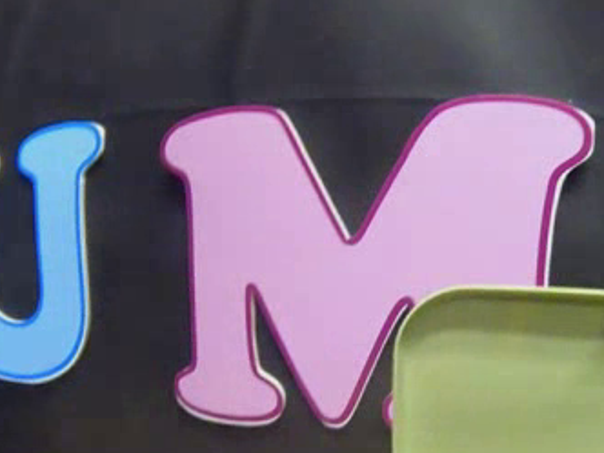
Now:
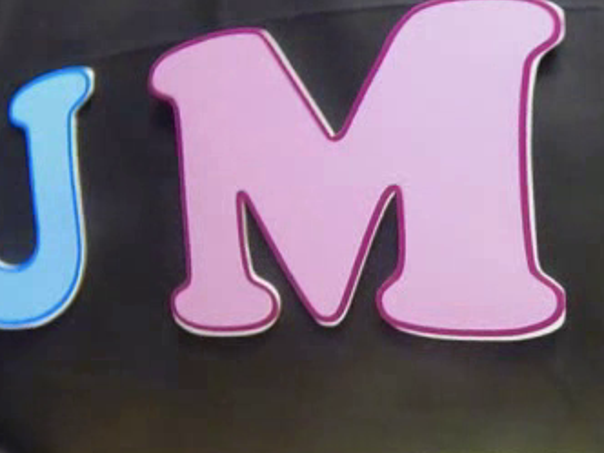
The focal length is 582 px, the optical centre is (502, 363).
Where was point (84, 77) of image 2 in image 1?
[95, 134]
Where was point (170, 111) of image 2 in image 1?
[181, 187]
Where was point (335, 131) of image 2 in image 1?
[350, 234]
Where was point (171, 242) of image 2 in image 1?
[177, 324]
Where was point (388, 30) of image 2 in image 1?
[411, 127]
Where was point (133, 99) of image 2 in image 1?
[144, 166]
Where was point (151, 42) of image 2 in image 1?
[166, 106]
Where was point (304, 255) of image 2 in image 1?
[312, 356]
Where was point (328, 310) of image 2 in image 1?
[333, 413]
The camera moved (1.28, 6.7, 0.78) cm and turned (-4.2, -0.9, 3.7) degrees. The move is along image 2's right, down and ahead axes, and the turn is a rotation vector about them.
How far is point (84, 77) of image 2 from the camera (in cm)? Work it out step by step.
In image 1: (95, 134)
Lens distortion: too large to triangulate
Depth ≈ 38.3 cm
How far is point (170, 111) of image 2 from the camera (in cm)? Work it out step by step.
In image 1: (181, 187)
Lens distortion: too large to triangulate
Depth ≈ 40.4 cm
